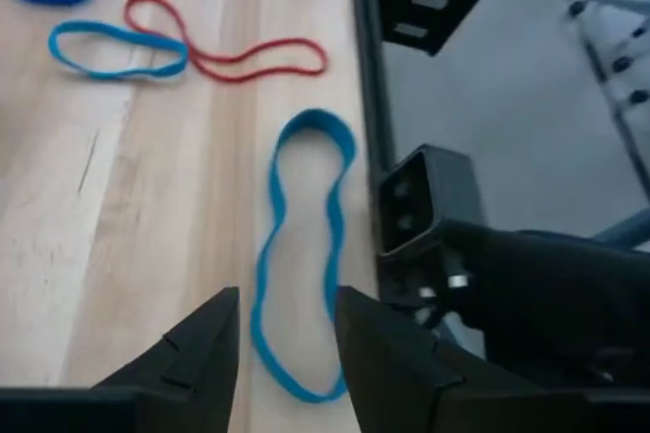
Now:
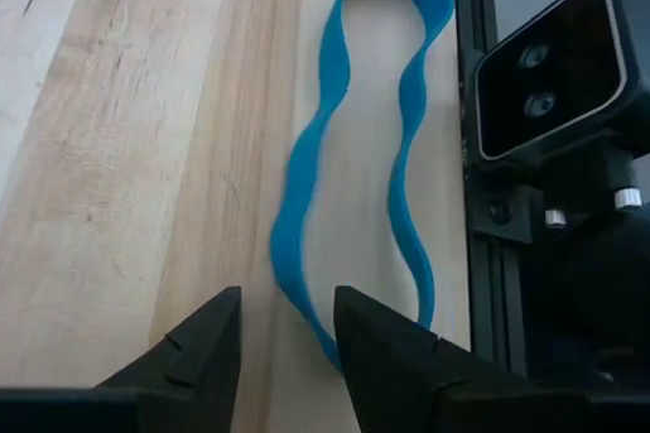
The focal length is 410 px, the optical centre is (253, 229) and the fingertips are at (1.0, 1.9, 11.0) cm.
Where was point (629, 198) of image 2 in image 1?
[456, 282]
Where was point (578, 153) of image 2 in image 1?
[431, 252]
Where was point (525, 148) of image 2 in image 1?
[403, 248]
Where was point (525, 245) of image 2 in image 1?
[418, 310]
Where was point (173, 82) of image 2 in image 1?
[174, 225]
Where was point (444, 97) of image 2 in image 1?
[361, 207]
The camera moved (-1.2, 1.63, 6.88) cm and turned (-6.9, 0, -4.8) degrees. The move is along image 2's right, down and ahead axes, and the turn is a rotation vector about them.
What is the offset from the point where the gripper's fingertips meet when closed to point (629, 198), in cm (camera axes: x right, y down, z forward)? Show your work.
In image 1: (456, 282)
Lens distortion: small
Without the rotation = (456, 282) rotated by (6.9, 0, 4.8) degrees = (451, 249)
Disparity in x = 451 - 629 = -178 px
Pixels from centre = 451 - 253 = 198 px
Depth = (focal length × move right - pixels from centre × move ahead) / disparity = (410 × (-1.2) - 198 × 6.88) / (-178) = (-492 - 1362.24) / (-178) = -1854.24 / (-178) = 10.4 cm
Right of the camera ≈ 9.7 cm
Down from the camera ≈ -0.8 cm
From the fingertips = (right, down, depth) - fingertips = (9.7, -0.8, 10.4) - (1.0, 1.9, 11.0) = (8.7, -2.7, -0.6) cm
If I closed now, would that point be between the fingertips? no
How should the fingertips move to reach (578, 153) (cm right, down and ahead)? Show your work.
In image 1: (431, 252)
Lens distortion: small
Without the rotation = (431, 252) rotated by (6.9, 0, 4.8) degrees = (430, 217)
Disparity in x = 430 - 578 = -148 px
Pixels from centre = 430 - 253 = 177 px
Depth = (focal length × move right - pixels from centre × move ahead) / disparity = (410 × (-1.2) - 177 × 6.88) / (-148) = (-492 - 1217.76) / (-148) = -1709.76 / (-148) = 11.6 cm
Right of the camera = (x - centre x) × depth / focal length = (578 - 253) × 11.6 / 410 = 9.2 cm
Down from the camera = (y - centre y) × depth / focal length = (153 - 229) × 11.6 / 410 = -2.2 cm
From the fingertips = (right, down, depth) - fingertips = (9.2, -2.2, 11.6) - (1.0, 1.9, 11.0) = (8.2, -4.1, 0.6) cm
If I closed now, would that point be between the fingertips? no
